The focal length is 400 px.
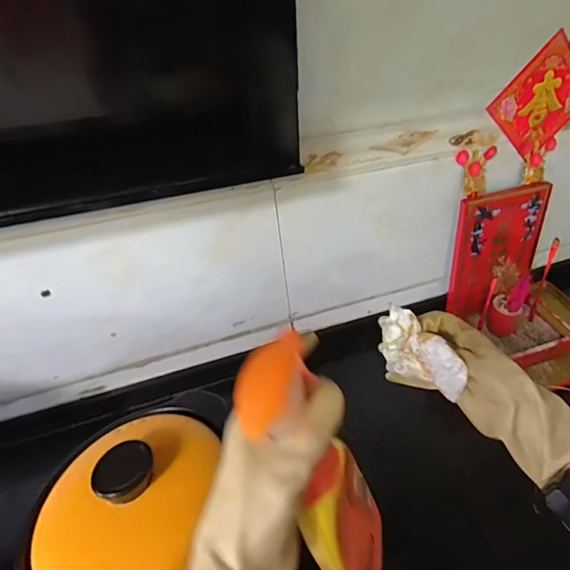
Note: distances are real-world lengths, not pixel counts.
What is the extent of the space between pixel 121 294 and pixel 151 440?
281mm

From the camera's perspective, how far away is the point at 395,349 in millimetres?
461

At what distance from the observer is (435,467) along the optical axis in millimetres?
714

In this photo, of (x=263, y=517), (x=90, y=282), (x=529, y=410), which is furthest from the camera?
(x=90, y=282)

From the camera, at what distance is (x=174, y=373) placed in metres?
0.839

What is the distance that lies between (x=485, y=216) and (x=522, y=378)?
44.6cm

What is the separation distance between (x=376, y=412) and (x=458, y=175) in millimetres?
458

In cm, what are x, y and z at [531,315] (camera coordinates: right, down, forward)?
(56.8, 6.8, 87.6)

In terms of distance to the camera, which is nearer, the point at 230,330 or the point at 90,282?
the point at 90,282

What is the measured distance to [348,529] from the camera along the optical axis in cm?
38.9

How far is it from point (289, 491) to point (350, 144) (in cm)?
49.3

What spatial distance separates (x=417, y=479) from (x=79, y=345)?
610 millimetres

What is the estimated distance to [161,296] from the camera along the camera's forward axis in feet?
2.417

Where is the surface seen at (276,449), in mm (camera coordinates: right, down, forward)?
(-2, 111, 302)

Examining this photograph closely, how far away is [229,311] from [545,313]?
69.6 cm

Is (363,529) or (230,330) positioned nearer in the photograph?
(363,529)

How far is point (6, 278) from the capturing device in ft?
2.070

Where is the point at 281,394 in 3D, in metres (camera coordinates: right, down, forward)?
(0.001, 0.078, 0.317)

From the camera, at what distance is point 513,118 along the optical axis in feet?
2.106

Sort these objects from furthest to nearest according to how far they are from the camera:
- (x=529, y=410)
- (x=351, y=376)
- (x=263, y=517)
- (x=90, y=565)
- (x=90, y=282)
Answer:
(x=351, y=376) → (x=90, y=282) → (x=90, y=565) → (x=529, y=410) → (x=263, y=517)

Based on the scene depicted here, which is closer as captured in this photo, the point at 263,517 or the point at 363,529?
the point at 263,517

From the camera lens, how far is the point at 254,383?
0.316 meters

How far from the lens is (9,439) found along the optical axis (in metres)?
0.776
